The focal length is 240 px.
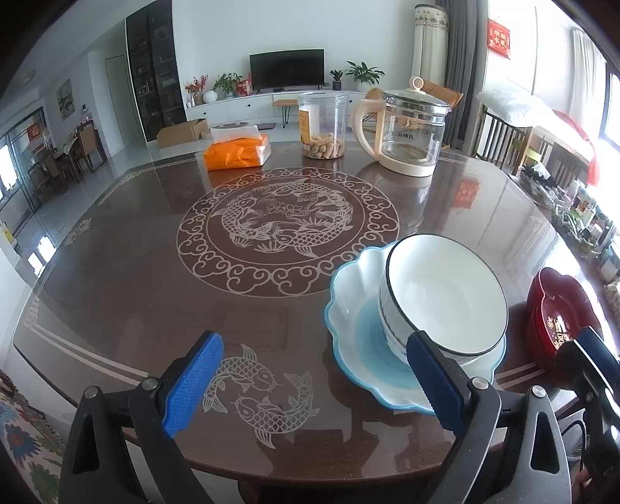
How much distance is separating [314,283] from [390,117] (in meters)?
0.389

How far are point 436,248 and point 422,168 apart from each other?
353 millimetres

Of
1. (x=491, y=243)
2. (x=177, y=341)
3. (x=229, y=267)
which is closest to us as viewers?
(x=177, y=341)

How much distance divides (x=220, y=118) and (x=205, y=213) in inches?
112.59

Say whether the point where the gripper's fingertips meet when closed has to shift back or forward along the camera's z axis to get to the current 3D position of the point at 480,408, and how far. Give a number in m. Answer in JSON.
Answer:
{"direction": "back", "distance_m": 0.080}

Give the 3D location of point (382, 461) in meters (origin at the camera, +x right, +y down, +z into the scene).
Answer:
(0.059, 0.169, 0.149)

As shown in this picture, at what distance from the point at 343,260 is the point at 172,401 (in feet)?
0.865

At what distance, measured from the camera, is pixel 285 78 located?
2176mm

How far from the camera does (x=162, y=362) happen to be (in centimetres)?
20.9

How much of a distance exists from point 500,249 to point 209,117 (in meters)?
3.239

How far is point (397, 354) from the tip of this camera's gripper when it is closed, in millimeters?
88

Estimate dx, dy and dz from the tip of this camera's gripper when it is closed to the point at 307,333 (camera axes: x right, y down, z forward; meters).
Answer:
(-0.006, 0.034, 0.108)

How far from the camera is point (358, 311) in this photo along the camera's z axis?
0.241m

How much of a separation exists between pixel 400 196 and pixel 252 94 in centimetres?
285.0

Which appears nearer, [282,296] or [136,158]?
[282,296]

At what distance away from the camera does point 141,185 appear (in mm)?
508

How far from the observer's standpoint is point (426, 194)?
1.383ft

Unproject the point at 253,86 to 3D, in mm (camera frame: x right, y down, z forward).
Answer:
(-729, -2194, 2225)

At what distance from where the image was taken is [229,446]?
6.27 inches

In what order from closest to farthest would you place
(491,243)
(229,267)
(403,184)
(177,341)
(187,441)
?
(187,441)
(177,341)
(229,267)
(491,243)
(403,184)

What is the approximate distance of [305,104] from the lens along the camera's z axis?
0.436 metres

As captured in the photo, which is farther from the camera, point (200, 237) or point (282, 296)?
point (200, 237)

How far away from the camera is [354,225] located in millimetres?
352

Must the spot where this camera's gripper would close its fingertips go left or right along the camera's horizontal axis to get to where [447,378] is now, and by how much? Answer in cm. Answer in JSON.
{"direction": "right", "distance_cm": 4.9}

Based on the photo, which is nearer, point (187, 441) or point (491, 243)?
point (187, 441)

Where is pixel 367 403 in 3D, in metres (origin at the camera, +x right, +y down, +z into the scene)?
(0.049, 0.124, 0.188)

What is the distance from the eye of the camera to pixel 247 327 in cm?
24.3
